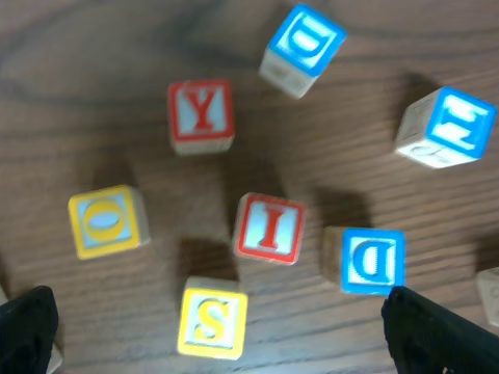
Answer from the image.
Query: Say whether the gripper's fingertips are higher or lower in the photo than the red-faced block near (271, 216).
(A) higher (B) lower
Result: (B)
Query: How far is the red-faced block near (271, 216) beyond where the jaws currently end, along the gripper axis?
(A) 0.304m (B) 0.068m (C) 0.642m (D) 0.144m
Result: (B)
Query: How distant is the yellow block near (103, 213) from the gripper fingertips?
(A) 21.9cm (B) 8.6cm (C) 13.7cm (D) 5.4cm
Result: (B)
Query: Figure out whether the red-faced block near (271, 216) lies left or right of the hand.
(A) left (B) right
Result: (B)
